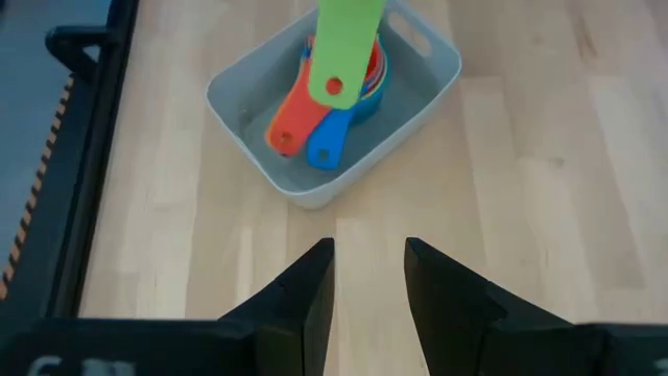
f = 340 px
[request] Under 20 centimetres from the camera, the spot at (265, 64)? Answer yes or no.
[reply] No.
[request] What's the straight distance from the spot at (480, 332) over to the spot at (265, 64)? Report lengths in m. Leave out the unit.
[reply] 0.309
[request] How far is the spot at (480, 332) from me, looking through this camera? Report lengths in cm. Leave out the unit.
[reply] 6.0
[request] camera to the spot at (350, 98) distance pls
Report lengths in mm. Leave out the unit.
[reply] 194
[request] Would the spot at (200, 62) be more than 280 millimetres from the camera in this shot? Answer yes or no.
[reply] Yes.
